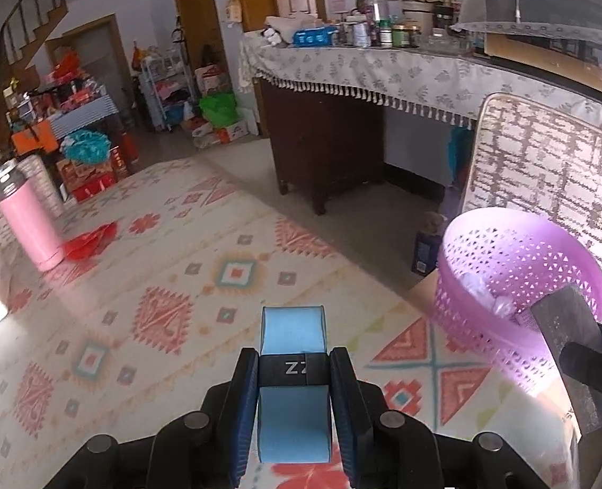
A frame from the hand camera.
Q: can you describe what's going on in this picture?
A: a black gripper is holding a light blue object with a black band over a table with a patterned cover. there's a pink bottle on the left and a purple basket on the right. behind the table is a lived-in room with a cloth-covered counter full of jars and bottles, and more clutter further back.
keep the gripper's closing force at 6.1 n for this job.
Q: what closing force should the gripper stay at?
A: 6.1 n
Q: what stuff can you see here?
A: a light blue object with a black band, a pink bottle, a purple basket, a patterned table, a chair, and a counter with jars on it.
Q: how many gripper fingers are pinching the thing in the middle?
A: two
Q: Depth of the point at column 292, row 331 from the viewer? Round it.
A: 0.12 m
